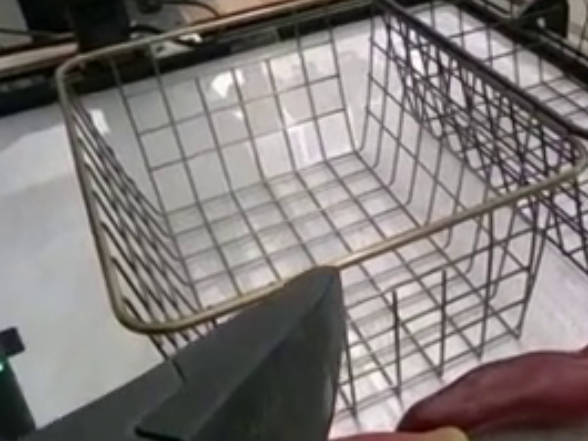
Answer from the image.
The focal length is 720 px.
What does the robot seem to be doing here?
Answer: Possibly picking up or placing an item near the container
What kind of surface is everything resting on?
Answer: Everything is on a smooth, white, slightly shiny tabletop.
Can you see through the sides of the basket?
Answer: Yes, its sides are an open wire grid.
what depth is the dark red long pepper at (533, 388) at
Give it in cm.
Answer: 33.9 centimetres
